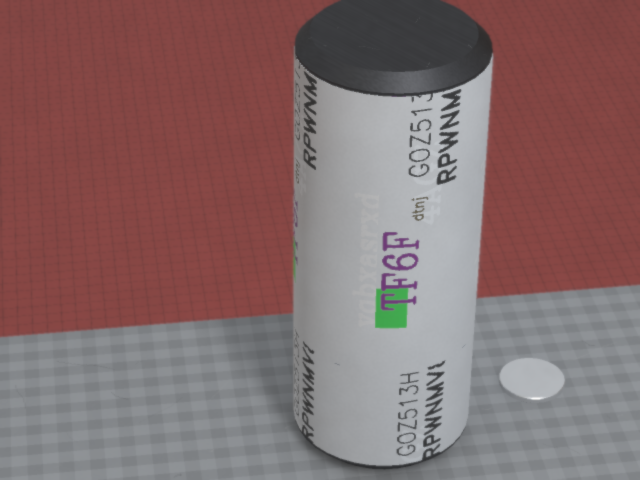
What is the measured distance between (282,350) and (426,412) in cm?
7.6

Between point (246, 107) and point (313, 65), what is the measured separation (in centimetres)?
153.1

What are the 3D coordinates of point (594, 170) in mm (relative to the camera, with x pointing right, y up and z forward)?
(281, 71, 1913)

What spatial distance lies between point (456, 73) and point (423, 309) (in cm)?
7.2

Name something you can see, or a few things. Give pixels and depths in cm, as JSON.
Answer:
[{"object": "can", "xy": [387, 226], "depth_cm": 50.0}]

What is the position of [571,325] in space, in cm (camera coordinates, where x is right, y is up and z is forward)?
(8.3, -2.8, 61.3)

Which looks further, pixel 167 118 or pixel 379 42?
pixel 167 118

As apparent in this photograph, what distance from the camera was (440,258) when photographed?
51.0cm

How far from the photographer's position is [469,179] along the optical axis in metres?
0.503

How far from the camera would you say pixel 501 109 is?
2.013m

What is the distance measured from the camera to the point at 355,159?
49.0 cm

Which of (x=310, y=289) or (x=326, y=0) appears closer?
(x=310, y=289)

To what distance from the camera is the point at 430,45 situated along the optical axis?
490 millimetres

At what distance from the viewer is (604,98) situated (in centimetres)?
203.5

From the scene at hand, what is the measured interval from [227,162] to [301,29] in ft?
4.657

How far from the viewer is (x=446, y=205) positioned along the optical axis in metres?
0.501

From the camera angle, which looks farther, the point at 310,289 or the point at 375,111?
the point at 310,289

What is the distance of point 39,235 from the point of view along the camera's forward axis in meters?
1.805
